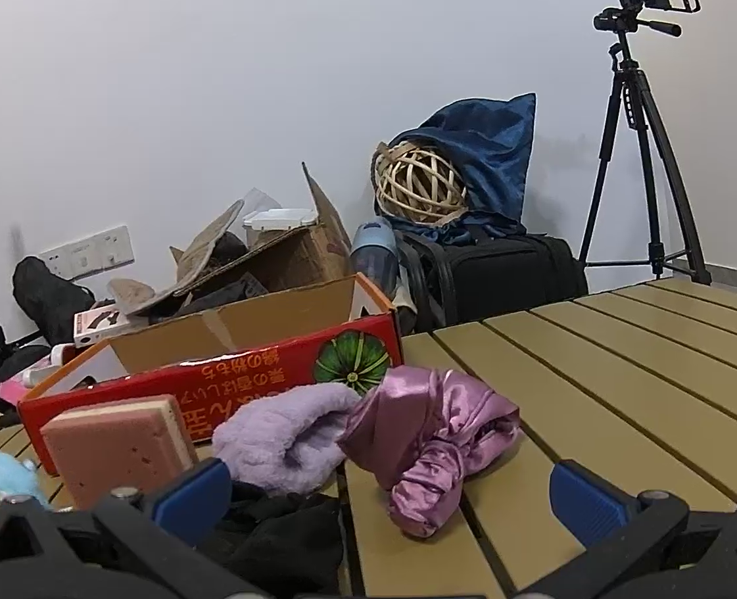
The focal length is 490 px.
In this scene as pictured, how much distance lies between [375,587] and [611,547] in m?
0.148

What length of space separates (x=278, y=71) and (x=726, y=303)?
1.010 metres

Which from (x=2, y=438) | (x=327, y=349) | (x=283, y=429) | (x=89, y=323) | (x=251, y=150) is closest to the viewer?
(x=283, y=429)

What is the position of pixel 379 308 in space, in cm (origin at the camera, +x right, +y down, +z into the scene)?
(0.9, 0.7, 40.5)

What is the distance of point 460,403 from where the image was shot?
254mm

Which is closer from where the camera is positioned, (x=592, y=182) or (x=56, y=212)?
(x=56, y=212)

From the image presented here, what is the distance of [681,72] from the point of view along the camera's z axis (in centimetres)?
199.7

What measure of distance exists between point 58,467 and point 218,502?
0.229 metres

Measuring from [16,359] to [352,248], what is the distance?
66.7 centimetres

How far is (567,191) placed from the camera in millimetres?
1166

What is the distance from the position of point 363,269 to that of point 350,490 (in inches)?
18.69

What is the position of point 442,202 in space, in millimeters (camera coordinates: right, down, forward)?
(143, -193, 945)

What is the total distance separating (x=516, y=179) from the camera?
932 mm

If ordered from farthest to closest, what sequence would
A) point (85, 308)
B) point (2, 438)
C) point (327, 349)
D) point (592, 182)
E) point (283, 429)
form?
1. point (592, 182)
2. point (85, 308)
3. point (2, 438)
4. point (327, 349)
5. point (283, 429)

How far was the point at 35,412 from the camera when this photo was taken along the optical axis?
1.086 ft

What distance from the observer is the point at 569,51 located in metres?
1.108

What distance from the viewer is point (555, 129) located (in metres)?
1.137

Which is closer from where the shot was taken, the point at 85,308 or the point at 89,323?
the point at 89,323

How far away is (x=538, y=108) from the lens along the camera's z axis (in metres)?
1.124

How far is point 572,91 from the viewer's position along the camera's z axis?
1127 mm

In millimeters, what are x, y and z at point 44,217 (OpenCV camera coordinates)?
(-812, -226, 1019)

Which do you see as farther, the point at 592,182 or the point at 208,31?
the point at 592,182

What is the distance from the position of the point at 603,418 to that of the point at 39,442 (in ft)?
1.436
